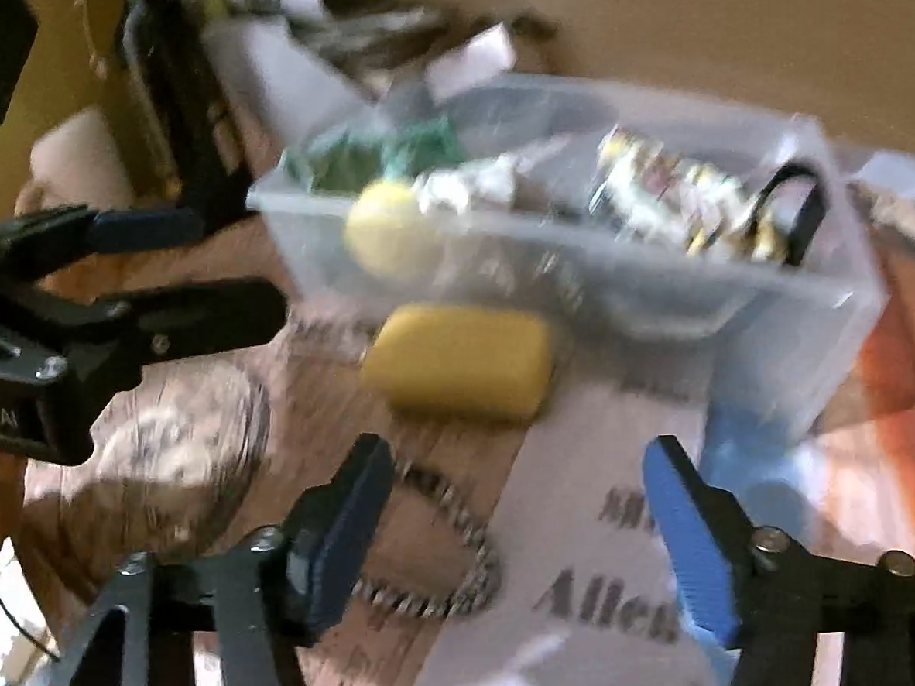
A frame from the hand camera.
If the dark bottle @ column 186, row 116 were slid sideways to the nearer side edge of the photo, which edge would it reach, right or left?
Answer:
Left
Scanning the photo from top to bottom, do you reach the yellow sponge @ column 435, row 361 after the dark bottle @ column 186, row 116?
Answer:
Yes
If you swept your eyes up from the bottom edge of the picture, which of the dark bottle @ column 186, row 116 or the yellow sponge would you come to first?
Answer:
The yellow sponge
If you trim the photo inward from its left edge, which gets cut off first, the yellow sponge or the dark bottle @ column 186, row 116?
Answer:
The dark bottle
